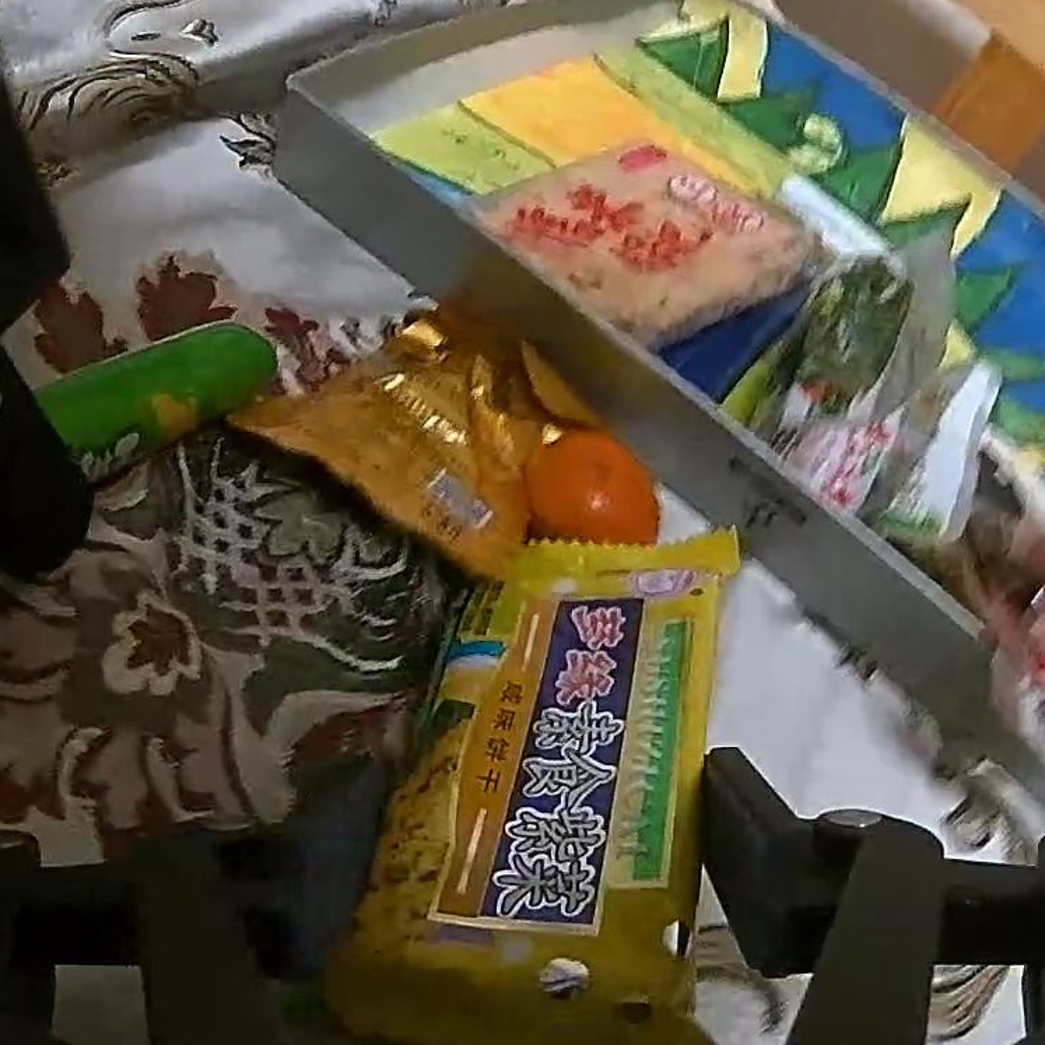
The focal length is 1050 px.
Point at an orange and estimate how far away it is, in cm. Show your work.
Pixel: (586, 486)
Edges: (526, 480), (657, 491)
Size in pixels = sqrt((657 - 526)**2 + (491 - 480)**2) = 131 px
Real size ~ 3.1 cm
Depth = focal length * real size / size in pixels = 1050 * 3.1 / 131 = 24.8 cm
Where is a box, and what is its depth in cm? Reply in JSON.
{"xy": [851, 579], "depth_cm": 25.2}
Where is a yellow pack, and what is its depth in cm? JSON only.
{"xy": [532, 896], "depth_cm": 12.6}
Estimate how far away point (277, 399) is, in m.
0.21
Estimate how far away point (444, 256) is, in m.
0.28
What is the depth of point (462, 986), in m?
0.12
